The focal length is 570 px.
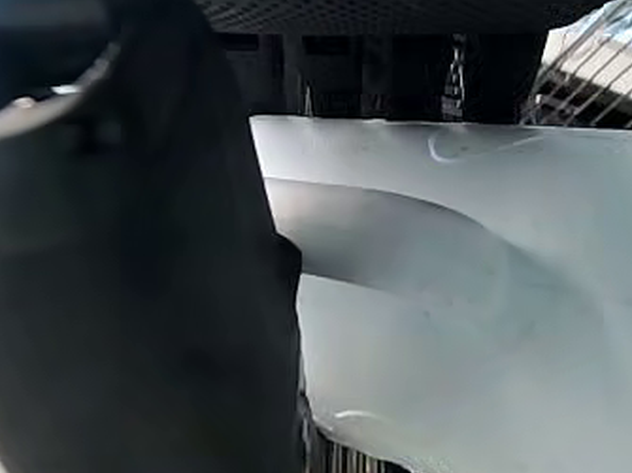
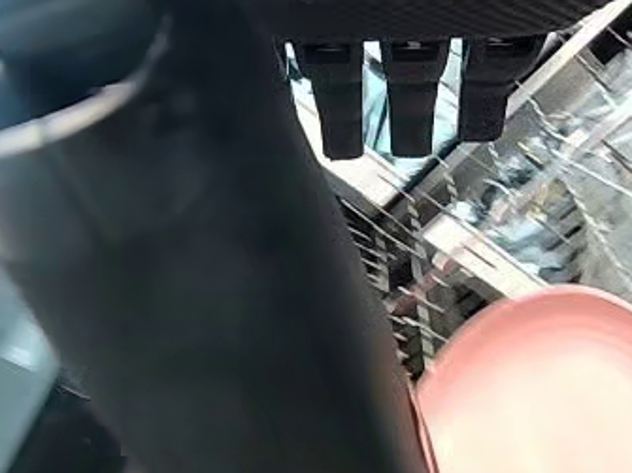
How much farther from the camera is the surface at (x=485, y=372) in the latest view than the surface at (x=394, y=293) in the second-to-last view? 24.6 cm
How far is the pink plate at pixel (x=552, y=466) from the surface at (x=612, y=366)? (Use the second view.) 5.9 cm
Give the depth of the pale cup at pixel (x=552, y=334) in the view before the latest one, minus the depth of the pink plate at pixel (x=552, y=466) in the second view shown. -19.5 cm
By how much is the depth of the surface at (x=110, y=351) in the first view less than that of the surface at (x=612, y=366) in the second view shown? 21.5 cm
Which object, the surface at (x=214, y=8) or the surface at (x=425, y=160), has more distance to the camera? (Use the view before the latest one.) The surface at (x=425, y=160)
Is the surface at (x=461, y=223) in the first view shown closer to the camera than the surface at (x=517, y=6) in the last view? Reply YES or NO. NO
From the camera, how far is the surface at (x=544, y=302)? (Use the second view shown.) 30.9 cm
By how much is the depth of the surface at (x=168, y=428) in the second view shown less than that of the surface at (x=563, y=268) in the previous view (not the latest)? 2.8 cm
